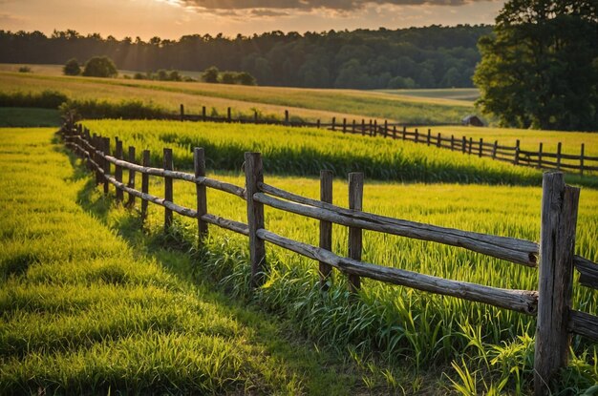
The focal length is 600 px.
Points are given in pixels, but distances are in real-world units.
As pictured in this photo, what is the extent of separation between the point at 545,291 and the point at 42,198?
452 inches

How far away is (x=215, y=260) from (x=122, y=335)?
270cm

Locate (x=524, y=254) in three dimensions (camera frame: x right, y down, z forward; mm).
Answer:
(1622, 405, 4332)

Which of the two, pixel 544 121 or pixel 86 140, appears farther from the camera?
pixel 544 121

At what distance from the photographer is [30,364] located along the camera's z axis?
4.85 metres

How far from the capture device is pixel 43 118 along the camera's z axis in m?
46.7

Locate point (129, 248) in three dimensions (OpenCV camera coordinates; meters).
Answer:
(-2.48, 0.74, 8.84)

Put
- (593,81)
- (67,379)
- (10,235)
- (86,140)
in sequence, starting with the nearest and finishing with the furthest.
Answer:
(67,379), (10,235), (86,140), (593,81)

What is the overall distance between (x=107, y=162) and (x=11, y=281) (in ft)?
25.2

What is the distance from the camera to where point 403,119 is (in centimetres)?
7575

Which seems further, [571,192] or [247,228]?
[247,228]

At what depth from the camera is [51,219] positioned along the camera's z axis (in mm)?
10758

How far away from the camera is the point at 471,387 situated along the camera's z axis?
444 cm

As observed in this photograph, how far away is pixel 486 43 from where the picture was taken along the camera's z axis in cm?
5472

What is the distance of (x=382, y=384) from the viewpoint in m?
4.93

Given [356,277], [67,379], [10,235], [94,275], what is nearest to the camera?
[67,379]

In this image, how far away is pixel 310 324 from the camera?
19.5 feet

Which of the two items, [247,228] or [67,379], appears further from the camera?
[247,228]

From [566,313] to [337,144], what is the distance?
67.6 feet

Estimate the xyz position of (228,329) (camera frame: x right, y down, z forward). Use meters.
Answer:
(-0.68, 1.28, 5.87)

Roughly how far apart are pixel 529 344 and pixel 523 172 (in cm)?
2102

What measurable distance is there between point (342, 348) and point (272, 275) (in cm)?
147

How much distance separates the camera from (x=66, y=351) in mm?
5191
